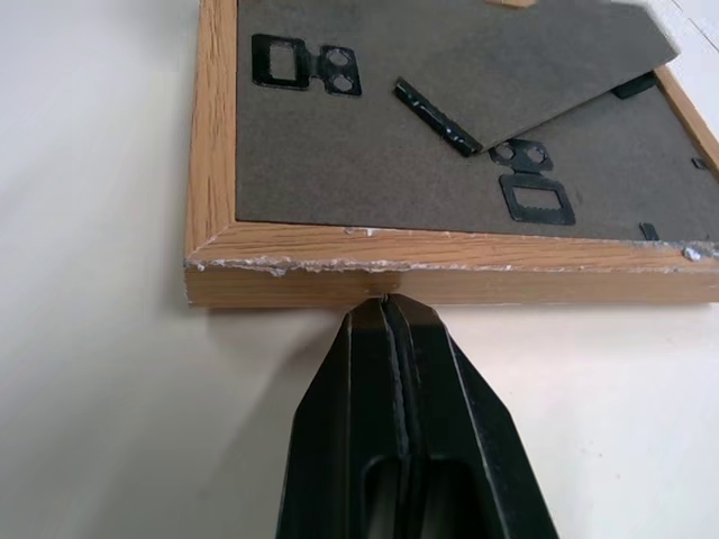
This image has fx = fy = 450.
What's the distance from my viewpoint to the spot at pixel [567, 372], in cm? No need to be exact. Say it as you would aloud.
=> Twelve centimetres
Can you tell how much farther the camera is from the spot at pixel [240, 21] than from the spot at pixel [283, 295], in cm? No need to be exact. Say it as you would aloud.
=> Three centimetres
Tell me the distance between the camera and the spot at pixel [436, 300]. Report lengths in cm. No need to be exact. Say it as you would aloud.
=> Ten centimetres
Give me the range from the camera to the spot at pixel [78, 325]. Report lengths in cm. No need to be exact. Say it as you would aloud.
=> Ten centimetres
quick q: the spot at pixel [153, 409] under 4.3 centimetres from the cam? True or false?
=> False
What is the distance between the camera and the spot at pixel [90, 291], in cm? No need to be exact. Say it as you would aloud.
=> Ten centimetres
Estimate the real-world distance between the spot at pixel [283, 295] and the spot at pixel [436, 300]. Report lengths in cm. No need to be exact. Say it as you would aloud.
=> Four centimetres
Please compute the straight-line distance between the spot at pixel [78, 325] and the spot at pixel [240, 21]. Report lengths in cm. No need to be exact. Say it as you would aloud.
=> Nine centimetres
